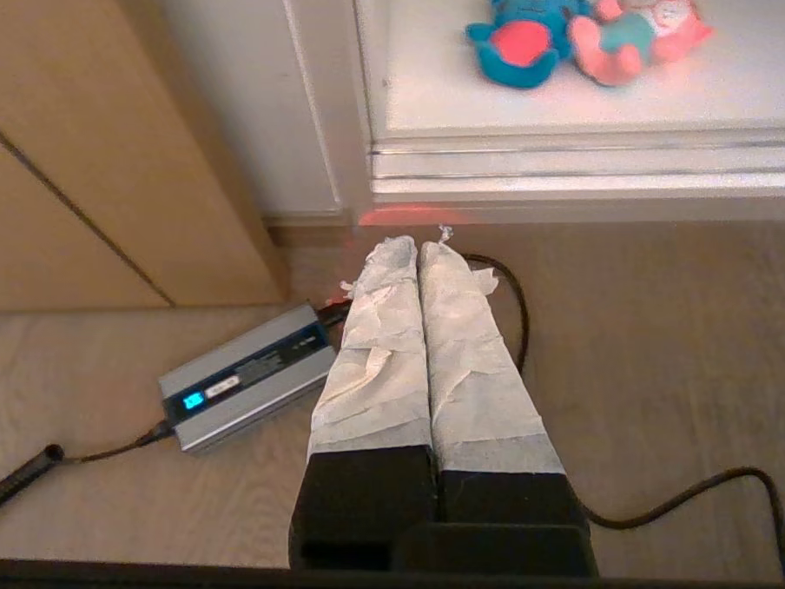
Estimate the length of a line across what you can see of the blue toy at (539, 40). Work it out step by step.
True span: about 12.3 cm
Edge pixels: (492, 13), (568, 56)
Apparent span = sqrt((568 - 492)^2 + (56 - 13)^2) = 87 px
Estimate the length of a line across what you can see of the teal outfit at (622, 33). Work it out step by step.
True span: about 6.7 cm
Edge pixels: (601, 27), (652, 42)
Apparent span = sqrt((652 - 601)^2 + (42 - 27)^2) = 53 px
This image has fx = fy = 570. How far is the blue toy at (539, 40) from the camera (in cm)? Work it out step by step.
Depth = focal length * true span / apparent span = 570 * 12.3 / 87 = 80.6 cm
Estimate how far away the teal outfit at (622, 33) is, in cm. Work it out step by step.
Depth = focal length * true span / apparent span = 570 * 6.7 / 53 = 72.1 cm
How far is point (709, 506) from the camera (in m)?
0.622
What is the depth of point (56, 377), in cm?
76.7
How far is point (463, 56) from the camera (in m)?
0.826
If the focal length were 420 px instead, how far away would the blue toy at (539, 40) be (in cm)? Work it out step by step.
Depth = focal length * true span / apparent span = 420 * 12.3 / 87 = 59.4 cm
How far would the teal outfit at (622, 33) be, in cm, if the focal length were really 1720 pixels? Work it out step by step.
Depth = focal length * true span / apparent span = 1720 * 6.7 / 53 = 217.4 cm
